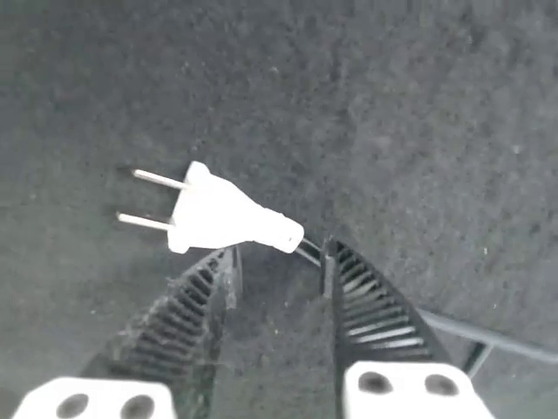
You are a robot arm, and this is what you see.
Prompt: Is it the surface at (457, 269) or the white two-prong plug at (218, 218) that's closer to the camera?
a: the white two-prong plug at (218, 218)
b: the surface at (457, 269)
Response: a

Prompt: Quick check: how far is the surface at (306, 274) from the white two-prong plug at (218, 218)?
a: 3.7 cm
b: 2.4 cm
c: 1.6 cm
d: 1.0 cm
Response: a

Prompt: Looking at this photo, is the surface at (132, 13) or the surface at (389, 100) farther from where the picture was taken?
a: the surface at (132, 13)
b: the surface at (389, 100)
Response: b

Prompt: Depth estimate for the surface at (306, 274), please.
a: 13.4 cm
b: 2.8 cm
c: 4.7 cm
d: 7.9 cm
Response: a

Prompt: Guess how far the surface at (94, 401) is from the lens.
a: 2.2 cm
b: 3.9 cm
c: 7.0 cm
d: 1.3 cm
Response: c

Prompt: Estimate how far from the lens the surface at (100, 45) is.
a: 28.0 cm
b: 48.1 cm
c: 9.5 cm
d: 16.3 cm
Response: c

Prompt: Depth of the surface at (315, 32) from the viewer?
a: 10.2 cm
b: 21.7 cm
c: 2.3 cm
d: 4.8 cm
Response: a

